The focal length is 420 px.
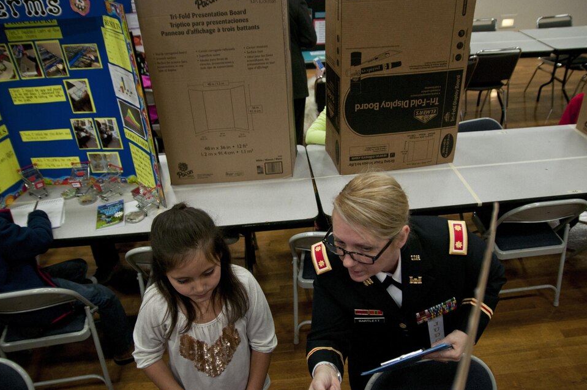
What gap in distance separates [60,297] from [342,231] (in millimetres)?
1343

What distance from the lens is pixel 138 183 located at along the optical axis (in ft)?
7.74

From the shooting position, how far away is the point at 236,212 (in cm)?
205

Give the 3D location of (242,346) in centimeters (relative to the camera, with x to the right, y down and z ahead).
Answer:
(-16, 48, 134)

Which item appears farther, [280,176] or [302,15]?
[302,15]

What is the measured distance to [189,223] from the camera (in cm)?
120

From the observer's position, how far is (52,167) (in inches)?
91.9

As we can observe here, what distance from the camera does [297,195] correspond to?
7.13ft

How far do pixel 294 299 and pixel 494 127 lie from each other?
1758 millimetres

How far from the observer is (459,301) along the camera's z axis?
48.7 inches

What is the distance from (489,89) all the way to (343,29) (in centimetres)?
279

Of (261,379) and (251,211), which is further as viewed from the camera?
(251,211)

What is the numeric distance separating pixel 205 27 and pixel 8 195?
1356mm

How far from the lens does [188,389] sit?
4.50 feet

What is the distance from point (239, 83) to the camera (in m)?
1.97

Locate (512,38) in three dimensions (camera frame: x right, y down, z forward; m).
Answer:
(2.34, -1.68, 4.52)

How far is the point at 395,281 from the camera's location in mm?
1166

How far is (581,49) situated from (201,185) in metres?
4.00

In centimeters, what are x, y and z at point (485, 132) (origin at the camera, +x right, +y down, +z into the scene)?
(123, -40, 271)

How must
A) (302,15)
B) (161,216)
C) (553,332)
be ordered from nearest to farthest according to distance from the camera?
1. (161,216)
2. (553,332)
3. (302,15)

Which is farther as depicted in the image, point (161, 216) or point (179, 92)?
point (179, 92)

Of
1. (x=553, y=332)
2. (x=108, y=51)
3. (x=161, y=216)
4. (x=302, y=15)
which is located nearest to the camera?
(x=161, y=216)

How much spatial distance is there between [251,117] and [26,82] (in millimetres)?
1098
